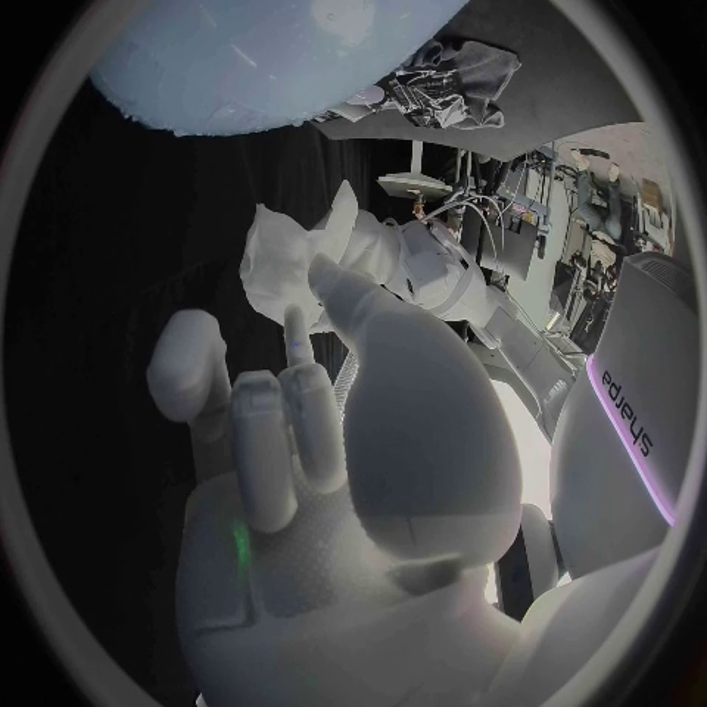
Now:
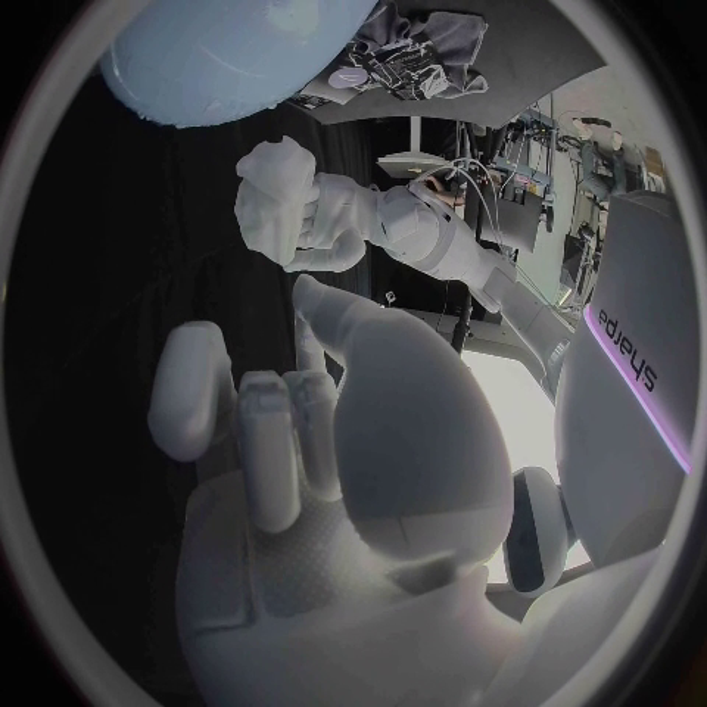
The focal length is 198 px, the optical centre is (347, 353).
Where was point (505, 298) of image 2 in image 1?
[505, 336]
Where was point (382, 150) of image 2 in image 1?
[382, 170]
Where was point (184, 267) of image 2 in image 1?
[177, 277]
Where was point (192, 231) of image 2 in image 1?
[187, 239]
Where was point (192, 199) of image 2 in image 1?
[189, 205]
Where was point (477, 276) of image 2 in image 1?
[482, 316]
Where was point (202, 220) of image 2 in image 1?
[198, 228]
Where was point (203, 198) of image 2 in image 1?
[201, 204]
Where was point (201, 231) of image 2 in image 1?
[196, 240]
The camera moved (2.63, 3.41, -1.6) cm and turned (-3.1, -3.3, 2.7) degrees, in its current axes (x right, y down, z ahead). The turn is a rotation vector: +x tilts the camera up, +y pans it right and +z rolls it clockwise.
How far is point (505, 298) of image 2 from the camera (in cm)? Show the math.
In image 1: (505, 336)
Lens distortion: too large to triangulate
Depth ≈ 38.2 cm
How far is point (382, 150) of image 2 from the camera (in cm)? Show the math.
In image 1: (382, 170)
Lens distortion: too large to triangulate
Depth ≈ 206.2 cm
